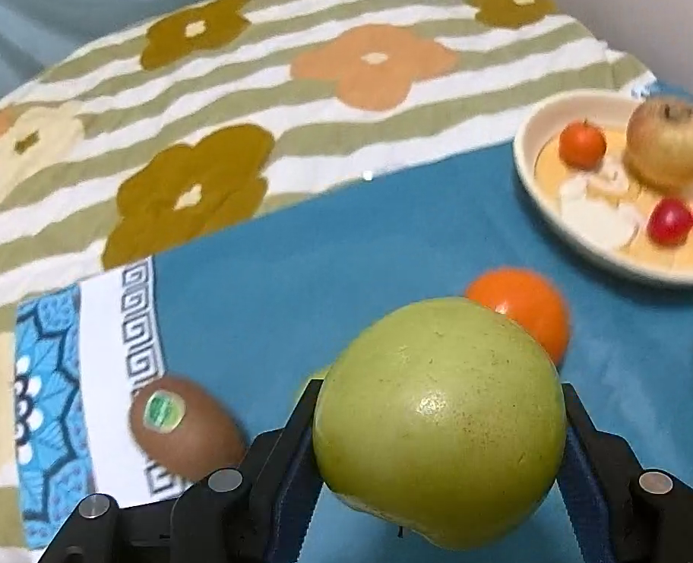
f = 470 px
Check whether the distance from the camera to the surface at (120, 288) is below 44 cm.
Yes

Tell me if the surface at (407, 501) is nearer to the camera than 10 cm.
Yes

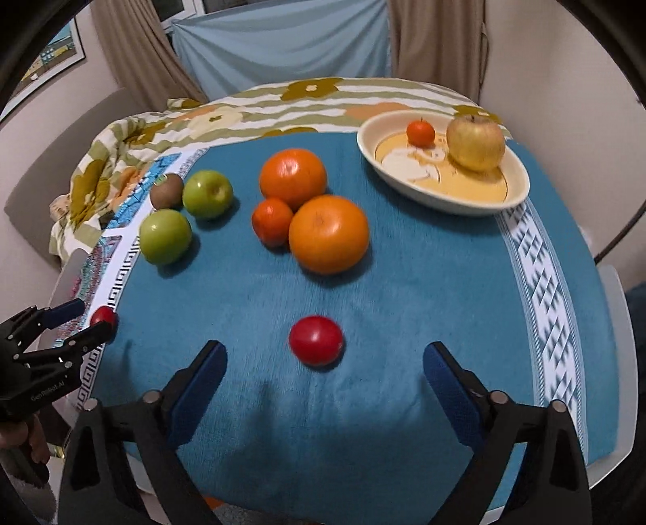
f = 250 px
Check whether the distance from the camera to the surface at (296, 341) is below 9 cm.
No

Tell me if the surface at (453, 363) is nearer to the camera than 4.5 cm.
No

